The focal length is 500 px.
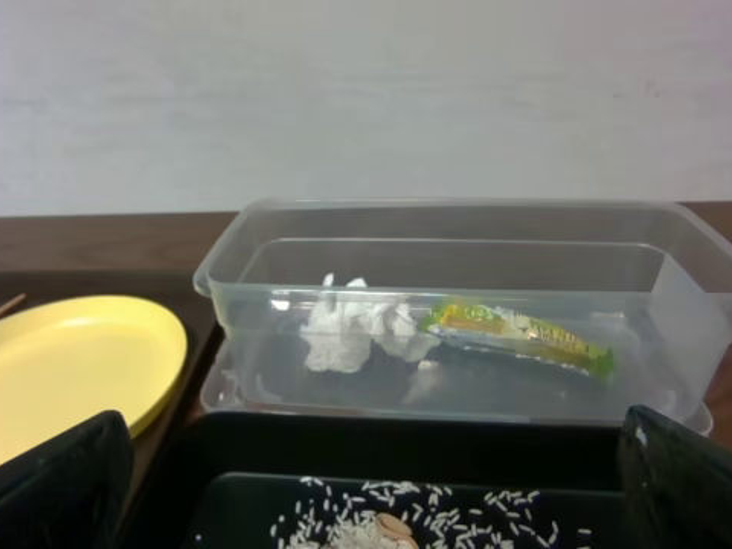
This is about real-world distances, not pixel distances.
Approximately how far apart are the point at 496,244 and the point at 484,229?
0.62 inches

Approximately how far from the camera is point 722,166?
0.580 m

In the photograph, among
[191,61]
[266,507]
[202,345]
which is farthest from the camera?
[191,61]

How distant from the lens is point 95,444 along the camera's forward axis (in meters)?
0.085

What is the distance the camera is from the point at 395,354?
0.969 ft

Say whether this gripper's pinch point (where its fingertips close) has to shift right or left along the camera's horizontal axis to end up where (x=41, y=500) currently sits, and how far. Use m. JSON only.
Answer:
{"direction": "left", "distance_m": 0.047}

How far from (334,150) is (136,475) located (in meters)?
0.409

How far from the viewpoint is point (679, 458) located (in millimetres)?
74

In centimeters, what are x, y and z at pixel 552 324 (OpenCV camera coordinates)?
(10.7, 2.8, 28.2)

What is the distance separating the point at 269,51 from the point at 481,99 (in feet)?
0.778

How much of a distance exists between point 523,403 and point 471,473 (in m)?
0.061

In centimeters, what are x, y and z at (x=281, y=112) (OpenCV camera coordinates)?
(-9.6, -18.4, 55.9)

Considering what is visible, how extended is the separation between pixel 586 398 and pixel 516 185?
1.140 ft

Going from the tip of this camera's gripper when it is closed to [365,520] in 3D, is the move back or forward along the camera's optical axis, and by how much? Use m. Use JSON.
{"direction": "forward", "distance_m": 0.162}

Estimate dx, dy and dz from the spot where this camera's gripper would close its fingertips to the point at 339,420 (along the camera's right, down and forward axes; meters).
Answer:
(-0.014, 0.045, 0.176)

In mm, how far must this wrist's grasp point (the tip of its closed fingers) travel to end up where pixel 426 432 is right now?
184

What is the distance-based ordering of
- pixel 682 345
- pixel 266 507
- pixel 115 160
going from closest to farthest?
1. pixel 266 507
2. pixel 682 345
3. pixel 115 160

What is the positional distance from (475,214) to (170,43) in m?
0.386

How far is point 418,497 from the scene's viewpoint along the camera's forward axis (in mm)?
268

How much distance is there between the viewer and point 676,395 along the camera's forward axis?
0.304 m

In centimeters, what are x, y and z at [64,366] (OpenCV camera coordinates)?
(-22.5, 6.9, 36.7)

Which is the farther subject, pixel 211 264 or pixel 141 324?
pixel 141 324

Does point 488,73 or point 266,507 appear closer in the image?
point 266,507

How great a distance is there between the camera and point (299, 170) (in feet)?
1.945

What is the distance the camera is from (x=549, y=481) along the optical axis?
0.268 meters

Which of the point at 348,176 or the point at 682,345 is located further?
the point at 348,176

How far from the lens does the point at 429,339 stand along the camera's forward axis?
0.938 ft
